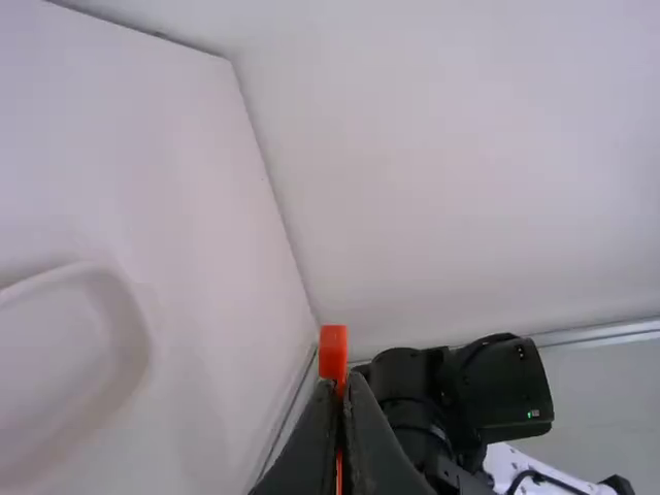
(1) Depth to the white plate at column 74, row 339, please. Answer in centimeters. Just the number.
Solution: 38.0
